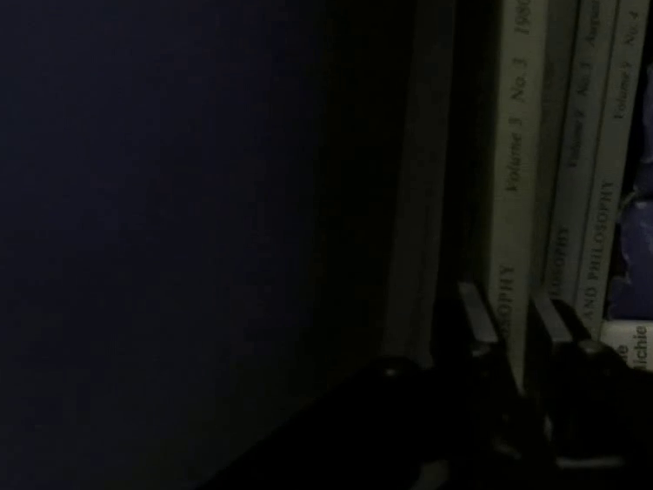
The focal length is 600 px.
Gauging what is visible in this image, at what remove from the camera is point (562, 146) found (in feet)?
0.574

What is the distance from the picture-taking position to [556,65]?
17.2 centimetres

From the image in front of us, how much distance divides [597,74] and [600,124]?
0.014m

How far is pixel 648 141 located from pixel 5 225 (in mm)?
164

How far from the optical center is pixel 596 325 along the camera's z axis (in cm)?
18.2

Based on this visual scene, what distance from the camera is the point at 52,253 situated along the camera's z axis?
92mm

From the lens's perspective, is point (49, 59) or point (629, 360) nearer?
point (49, 59)

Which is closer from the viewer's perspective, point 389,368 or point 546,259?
point 389,368

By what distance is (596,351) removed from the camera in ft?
0.392

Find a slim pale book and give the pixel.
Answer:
[518,128]

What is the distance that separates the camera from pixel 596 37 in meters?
0.167

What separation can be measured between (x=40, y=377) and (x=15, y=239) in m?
0.021

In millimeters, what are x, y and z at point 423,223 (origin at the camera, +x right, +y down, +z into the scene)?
(57, -13, 341)

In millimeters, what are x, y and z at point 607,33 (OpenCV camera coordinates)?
(81, -61, 166)

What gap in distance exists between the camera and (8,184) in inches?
3.28

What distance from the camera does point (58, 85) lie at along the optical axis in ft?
0.294

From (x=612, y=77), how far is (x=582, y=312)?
0.073 m
